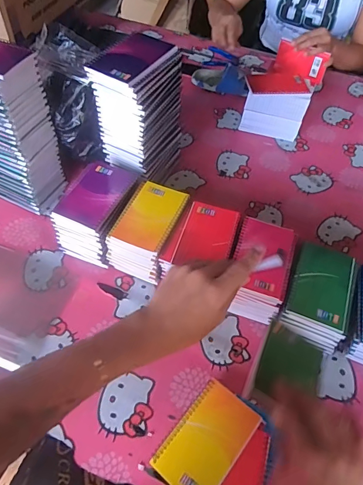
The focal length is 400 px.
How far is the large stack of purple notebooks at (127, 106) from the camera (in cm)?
72.0
